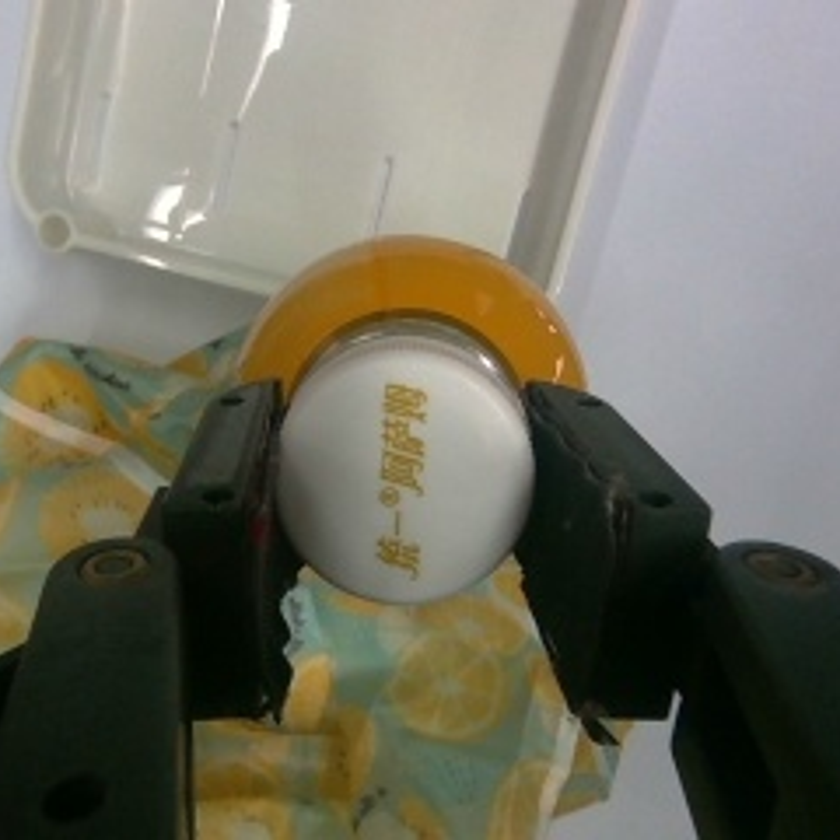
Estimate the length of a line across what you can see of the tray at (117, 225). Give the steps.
Real span ~ 19.6 cm
Opposite edges: (15, 147), (537, 147)
Span in pixels = 537 - 15 = 522 px
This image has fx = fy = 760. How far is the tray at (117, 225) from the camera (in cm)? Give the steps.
Depth = focal length * real span / span in pixels = 760 * 19.6 / 522 = 28.5 cm
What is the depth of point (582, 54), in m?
0.281
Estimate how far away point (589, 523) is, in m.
0.080
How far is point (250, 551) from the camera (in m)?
0.077
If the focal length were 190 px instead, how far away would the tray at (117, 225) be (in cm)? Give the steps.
Depth = focal length * real span / span in pixels = 190 * 19.6 / 522 = 7.1 cm
